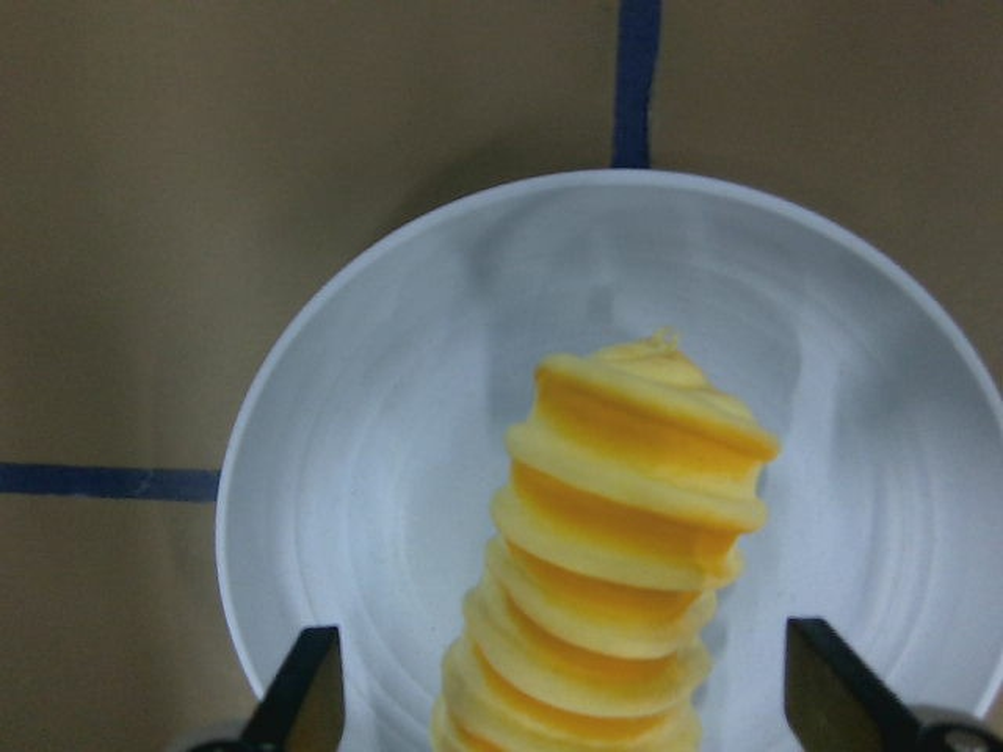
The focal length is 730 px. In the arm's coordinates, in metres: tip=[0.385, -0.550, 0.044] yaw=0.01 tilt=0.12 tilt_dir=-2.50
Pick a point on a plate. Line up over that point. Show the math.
Plate: pixel (364, 469)
Spot straight below the gripper: (558, 633)
Error right in the image ~ -0.056 m
Error up in the image ~ 0.024 m
Image right, in the arm's axes = (cos(yaw), sin(yaw)) = (cos(0.01), sin(0.01)) = (1.000, 0.010)
Image up, in the arm's axes = (-sin(yaw), cos(yaw)) = (-0.010, 1.000)
Move = error right * image right + error up * image up = -0.056 * (1.000, 0.010) + 0.024 * (-0.010, 1.000) = (-0.056, 0.023) m
Target = tip + move = (0.385, -0.550) + (-0.056, 0.023) = (0.329, -0.527) m
Length of the move = sqrt((-0.056)**2 + 0.023**2) = 0.061 m
Lined up before moving (within 0.02 m)? 0.061 >= 0.02, so no
